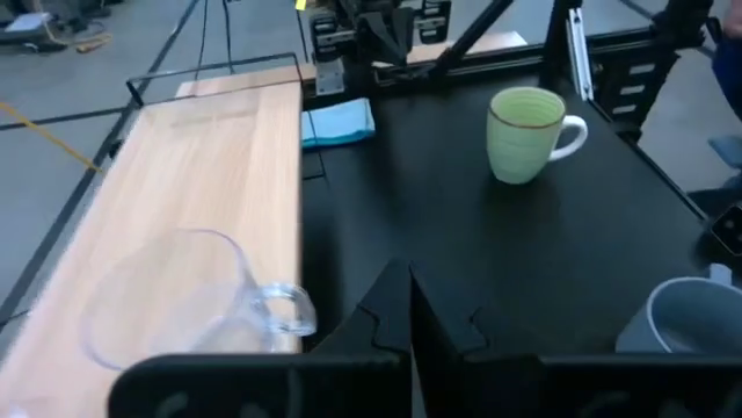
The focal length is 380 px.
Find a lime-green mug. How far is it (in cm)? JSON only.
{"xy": [528, 134], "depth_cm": 43.1}
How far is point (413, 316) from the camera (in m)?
0.086
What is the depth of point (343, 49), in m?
0.484
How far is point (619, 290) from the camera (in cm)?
39.1
